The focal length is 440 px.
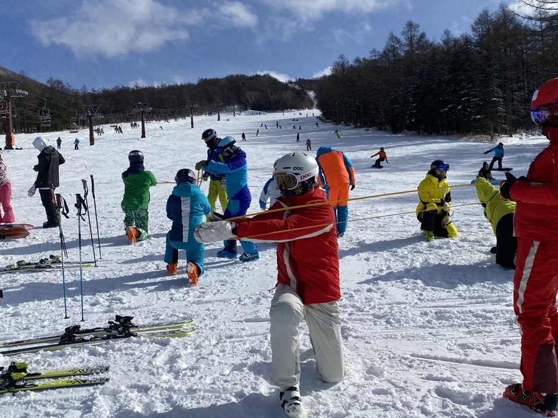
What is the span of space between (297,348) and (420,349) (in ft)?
4.53

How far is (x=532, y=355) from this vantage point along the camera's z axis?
273cm

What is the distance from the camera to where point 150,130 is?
6237cm

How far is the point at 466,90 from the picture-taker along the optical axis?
42151mm

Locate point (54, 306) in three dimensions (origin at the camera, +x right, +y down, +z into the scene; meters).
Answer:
(-2.75, 1.20, 5.55)

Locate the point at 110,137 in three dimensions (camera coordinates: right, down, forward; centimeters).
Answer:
(-1952, -829, 5220)

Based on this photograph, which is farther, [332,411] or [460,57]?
[460,57]

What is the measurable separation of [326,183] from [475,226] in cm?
287

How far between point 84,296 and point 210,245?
9.18ft

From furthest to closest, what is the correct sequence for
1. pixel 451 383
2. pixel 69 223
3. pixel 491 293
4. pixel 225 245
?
1. pixel 69 223
2. pixel 225 245
3. pixel 491 293
4. pixel 451 383

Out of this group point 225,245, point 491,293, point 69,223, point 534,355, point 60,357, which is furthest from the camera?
point 69,223

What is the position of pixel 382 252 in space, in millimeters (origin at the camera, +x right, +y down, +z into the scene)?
(1672, 702, 7027)

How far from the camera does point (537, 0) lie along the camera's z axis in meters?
27.3

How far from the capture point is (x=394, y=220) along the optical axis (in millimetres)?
9297

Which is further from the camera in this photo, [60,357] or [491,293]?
[491,293]

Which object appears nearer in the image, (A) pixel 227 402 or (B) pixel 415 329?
(A) pixel 227 402

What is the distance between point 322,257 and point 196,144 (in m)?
36.4

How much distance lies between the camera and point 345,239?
26.4 feet

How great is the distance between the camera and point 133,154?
8.91 metres

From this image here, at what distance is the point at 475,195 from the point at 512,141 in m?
26.0

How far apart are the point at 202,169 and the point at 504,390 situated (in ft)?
21.6

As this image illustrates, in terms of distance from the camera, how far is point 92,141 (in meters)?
45.1

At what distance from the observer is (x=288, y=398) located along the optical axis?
2.93 m
